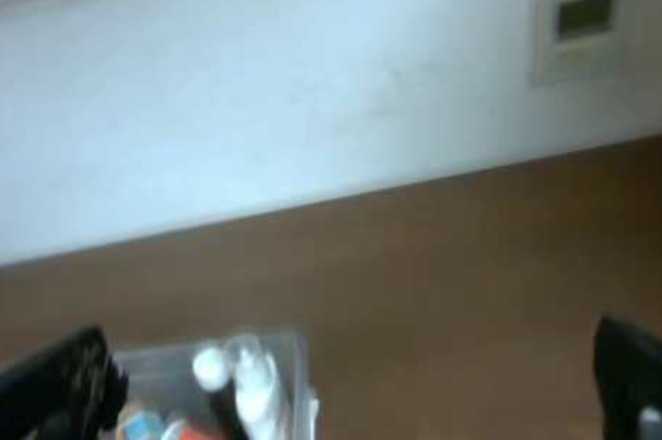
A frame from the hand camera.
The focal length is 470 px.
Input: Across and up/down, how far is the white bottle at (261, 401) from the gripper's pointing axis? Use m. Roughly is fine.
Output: In the gripper's own frame, pointing the fingers straight at the white bottle at (261, 401) calls for a shift of 0.06 m left and 0.25 m down.
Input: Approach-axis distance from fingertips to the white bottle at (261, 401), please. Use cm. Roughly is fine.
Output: Approx. 20 cm.
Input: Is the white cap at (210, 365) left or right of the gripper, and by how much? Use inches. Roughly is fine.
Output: It's 4 in left.
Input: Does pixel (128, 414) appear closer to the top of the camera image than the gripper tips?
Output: No.
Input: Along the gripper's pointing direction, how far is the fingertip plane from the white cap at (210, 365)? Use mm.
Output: Roughly 224 mm.
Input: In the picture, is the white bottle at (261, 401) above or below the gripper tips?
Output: The white bottle at (261, 401) appears below the gripper tips in the picture.
